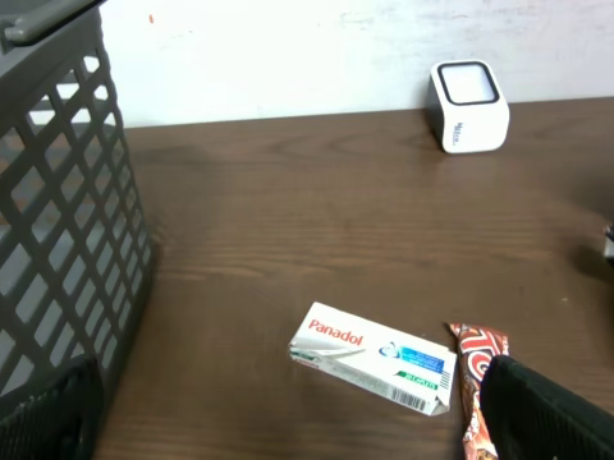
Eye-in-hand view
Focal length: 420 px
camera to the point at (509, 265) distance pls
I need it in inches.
It's roughly 17.2 inches from the lens.

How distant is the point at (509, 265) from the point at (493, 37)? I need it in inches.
~14.7 inches

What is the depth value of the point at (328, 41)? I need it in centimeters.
Depth: 61.1 centimeters.

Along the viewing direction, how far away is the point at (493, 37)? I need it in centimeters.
The camera is 61.8 centimeters from the point at (493, 37).

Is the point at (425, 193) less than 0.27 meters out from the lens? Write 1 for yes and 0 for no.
0

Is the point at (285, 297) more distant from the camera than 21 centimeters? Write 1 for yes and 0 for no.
1

